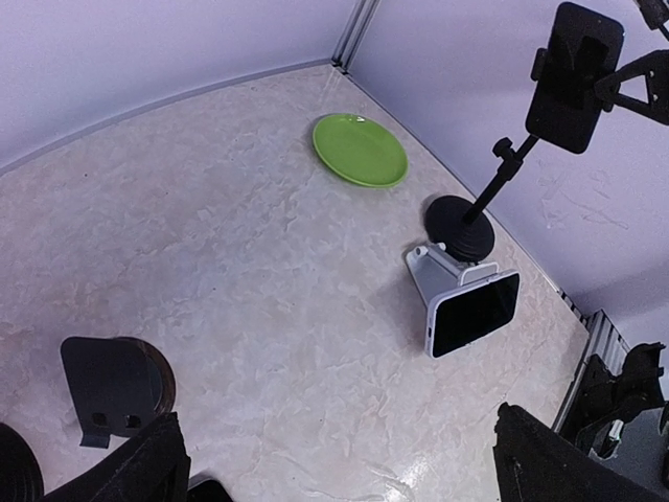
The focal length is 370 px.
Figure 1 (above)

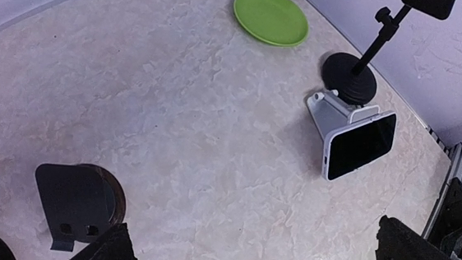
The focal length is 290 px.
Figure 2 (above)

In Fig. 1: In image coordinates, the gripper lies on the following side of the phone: left.
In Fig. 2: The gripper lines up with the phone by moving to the right.
